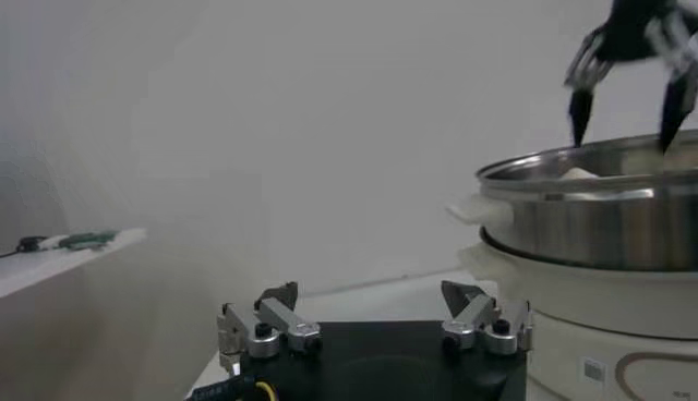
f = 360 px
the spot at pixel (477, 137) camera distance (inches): 27
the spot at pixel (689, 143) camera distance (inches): 17
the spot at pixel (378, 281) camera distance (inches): 29
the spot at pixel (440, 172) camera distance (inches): 27
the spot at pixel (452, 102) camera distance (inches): 26
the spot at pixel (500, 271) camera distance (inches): 14
